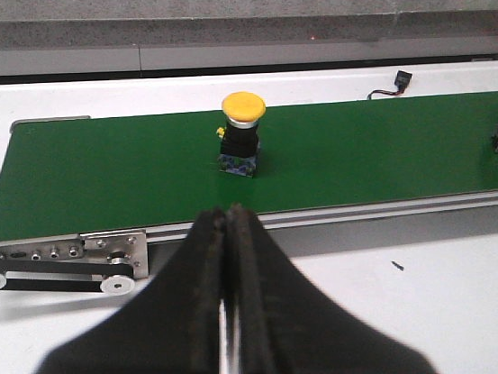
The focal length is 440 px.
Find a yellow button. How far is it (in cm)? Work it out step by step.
Location: (240, 105)
Edge pixels: (222, 107), (265, 107)
Apparent size = 265 - 222 = 43 px
Physical size ≈ 3.6 cm
Distance from the camera = focal length × physical size / apparent size = 440 × 3.6 / 43 = 36.8 cm
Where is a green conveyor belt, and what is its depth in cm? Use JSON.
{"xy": [76, 176], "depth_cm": 40.6}
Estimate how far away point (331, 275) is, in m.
0.423
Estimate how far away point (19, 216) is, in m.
0.368
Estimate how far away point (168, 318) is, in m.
0.067
